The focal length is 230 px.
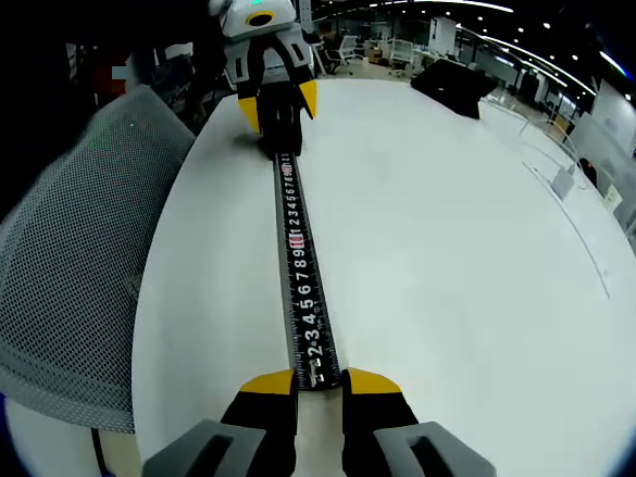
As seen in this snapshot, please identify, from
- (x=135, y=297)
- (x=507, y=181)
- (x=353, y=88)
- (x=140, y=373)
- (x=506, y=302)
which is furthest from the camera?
(x=353, y=88)

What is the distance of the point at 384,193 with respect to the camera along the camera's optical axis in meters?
0.212

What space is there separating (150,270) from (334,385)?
18.4 cm

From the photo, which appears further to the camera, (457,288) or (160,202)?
(160,202)

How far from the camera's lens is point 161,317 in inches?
5.64

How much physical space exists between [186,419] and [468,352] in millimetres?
198

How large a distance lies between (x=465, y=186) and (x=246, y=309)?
256mm

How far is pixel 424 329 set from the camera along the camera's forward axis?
0.133 metres

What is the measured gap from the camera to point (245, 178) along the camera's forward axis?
238mm

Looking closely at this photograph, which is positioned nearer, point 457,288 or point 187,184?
point 457,288

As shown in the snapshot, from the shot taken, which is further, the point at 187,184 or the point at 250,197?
the point at 187,184

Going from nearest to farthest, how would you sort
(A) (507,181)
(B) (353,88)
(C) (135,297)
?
(C) (135,297), (A) (507,181), (B) (353,88)

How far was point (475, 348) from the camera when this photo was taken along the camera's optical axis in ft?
0.396

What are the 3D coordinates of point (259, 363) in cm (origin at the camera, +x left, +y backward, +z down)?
(3.7, -12.5, 7.7)

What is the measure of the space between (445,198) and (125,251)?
1.118ft

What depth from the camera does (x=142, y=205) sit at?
22.3 cm

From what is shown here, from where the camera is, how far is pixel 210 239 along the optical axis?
0.617 feet

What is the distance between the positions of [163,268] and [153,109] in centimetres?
29.4

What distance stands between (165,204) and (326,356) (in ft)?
0.782

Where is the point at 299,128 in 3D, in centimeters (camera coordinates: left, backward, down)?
(2.1, -24.3, -12.6)

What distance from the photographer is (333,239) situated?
18.1 centimetres

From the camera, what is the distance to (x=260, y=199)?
0.215m

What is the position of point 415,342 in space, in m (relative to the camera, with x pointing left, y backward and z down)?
(-0.064, -0.129, 0.067)
